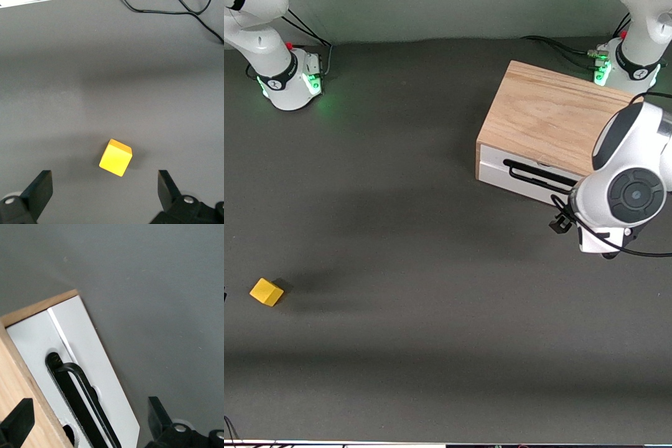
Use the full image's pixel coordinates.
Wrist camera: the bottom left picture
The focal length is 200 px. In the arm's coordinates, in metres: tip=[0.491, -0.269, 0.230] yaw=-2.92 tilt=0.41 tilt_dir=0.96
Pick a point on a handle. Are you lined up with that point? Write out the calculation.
Handle: pixel (85, 407)
Spot straight below the gripper: (136, 325)
Gap right in the picture ≈ -0.043 m
Gap up in the picture ≈ -0.072 m
Picture right, in the arm's axes = (cos(yaw), sin(yaw)) = (cos(-2.92), sin(-2.92)) = (-0.976, -0.220)
Picture up, in the arm's axes = (-sin(yaw), cos(yaw)) = (0.220, -0.976)
Move = gap right · picture right + gap up · picture up = -0.043 · (-0.976, -0.220) + (-0.072) · (0.220, -0.976) = (0.026, 0.080) m
Target = tip + move = (0.491, -0.269) + (0.026, 0.080) = (0.517, -0.189) m
Distance to move = √(0.026² + 0.080²) = 0.084 m
Lined up (within 0.02 m)? 0.084 ≥ 0.02, so no
